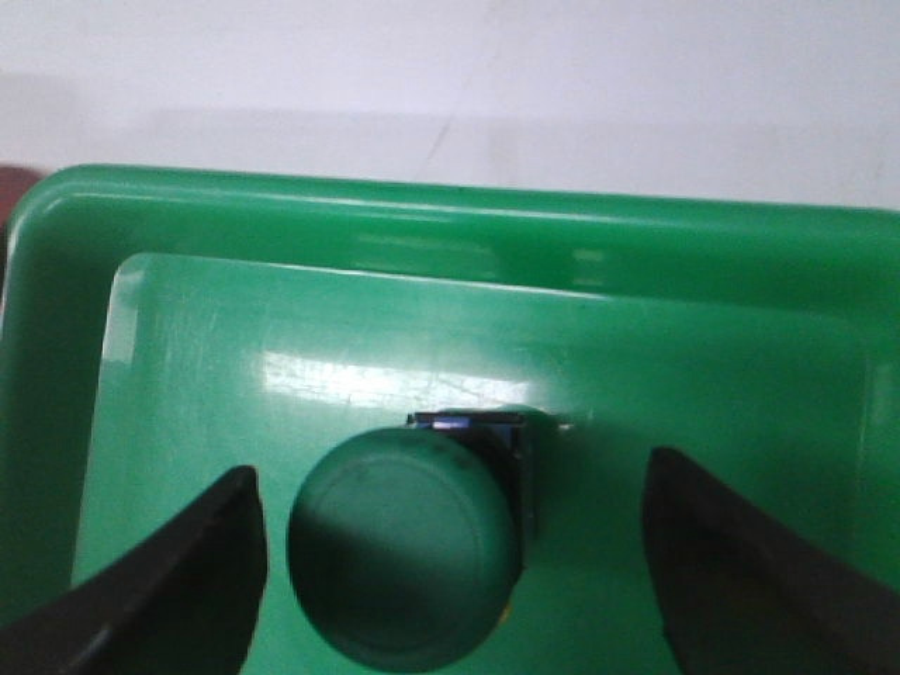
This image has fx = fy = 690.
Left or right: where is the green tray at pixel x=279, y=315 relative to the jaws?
Left, as far as I can tell.

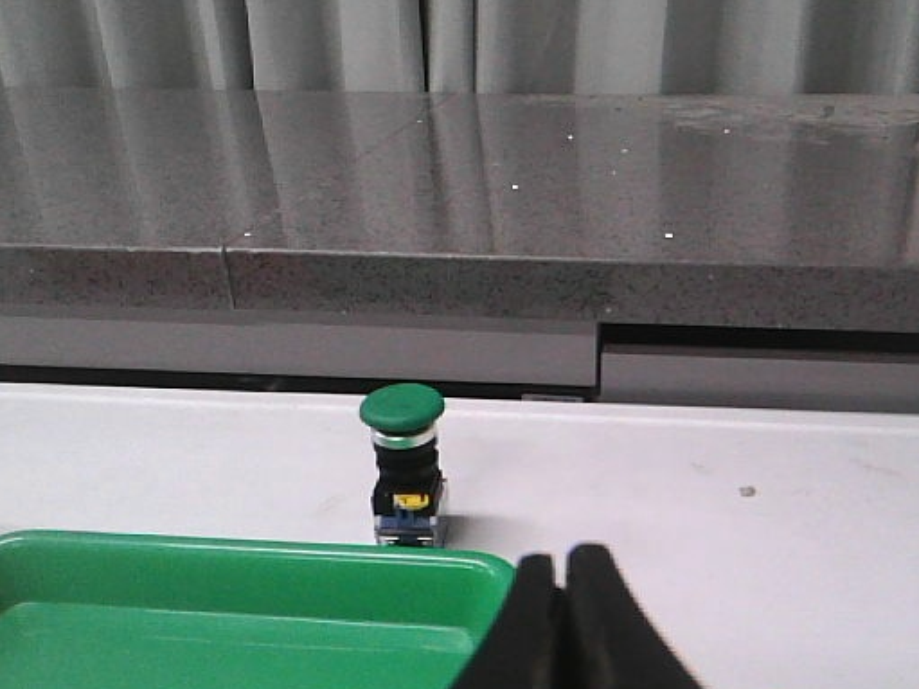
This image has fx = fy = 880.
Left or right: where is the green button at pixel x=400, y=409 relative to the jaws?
Left, as far as I can tell.

